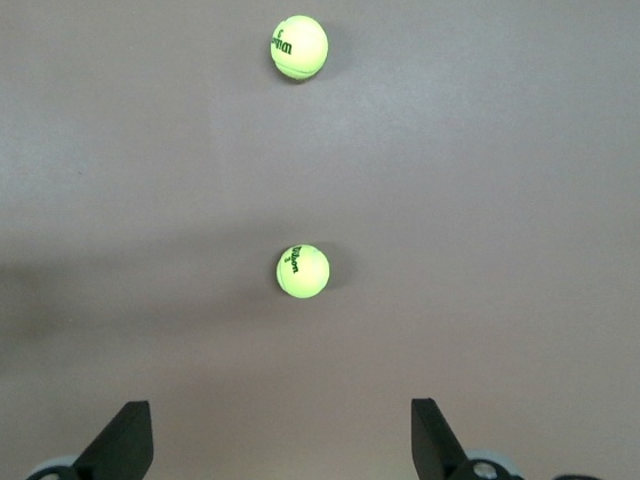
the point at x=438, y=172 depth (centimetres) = 59
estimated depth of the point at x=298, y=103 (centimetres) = 57
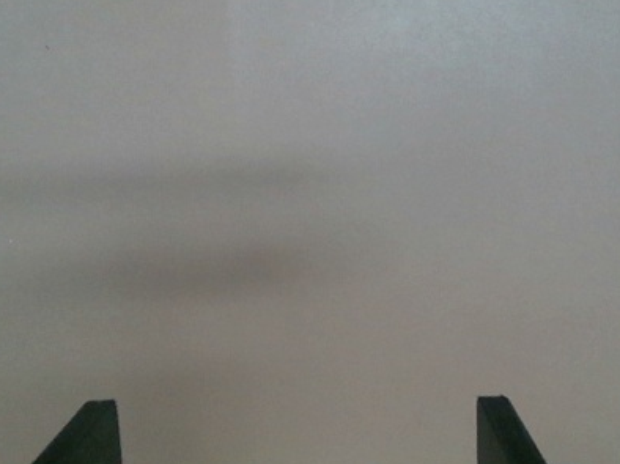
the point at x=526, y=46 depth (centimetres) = 59
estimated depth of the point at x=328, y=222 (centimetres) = 65
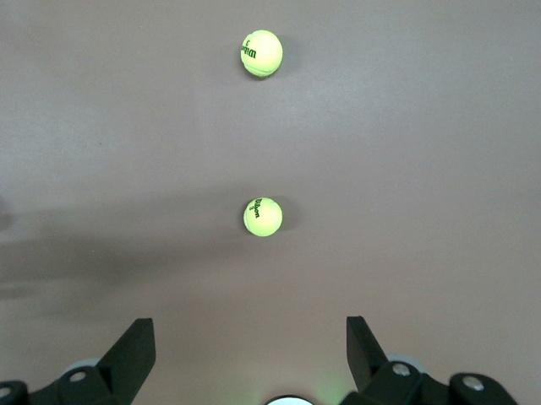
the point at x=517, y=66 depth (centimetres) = 57
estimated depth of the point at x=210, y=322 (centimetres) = 67
